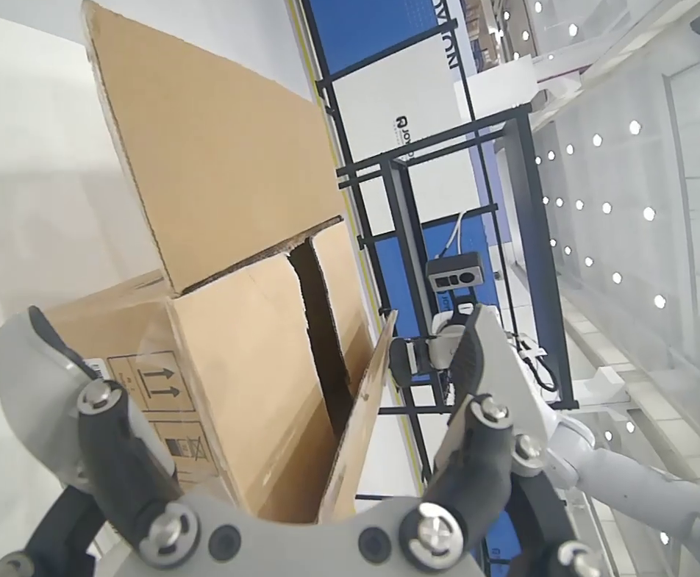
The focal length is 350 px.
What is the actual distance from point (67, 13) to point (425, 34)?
2.546m

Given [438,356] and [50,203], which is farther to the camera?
[438,356]

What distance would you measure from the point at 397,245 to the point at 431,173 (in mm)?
666

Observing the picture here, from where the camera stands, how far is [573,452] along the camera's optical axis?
23.47 inches

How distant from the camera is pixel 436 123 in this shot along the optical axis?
114.01 inches

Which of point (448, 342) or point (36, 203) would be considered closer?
point (36, 203)

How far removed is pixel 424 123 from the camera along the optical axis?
2.915 meters

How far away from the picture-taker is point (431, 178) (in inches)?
122.28

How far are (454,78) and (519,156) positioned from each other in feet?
7.414

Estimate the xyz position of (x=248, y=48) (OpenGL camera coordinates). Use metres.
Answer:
(-0.589, 1.418, -1.999)

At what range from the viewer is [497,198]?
3.089 metres

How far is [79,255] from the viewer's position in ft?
0.845

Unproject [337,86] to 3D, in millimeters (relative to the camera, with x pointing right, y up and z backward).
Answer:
(-100, 1713, -2985)

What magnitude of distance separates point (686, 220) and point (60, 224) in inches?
233.90

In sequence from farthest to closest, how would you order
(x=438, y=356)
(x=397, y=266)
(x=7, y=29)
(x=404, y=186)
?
(x=397, y=266) > (x=404, y=186) > (x=438, y=356) > (x=7, y=29)

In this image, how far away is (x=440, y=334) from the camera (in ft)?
1.559

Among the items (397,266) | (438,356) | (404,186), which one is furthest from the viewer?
(397,266)

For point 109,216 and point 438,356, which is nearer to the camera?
point 109,216

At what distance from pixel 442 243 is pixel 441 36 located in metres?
1.574

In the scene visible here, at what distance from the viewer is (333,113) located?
10.070ft

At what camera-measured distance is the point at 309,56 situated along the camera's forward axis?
2961 millimetres

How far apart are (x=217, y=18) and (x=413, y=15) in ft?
5.440

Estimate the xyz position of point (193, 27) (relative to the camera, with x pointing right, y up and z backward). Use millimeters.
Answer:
(-710, 1201, -1505)
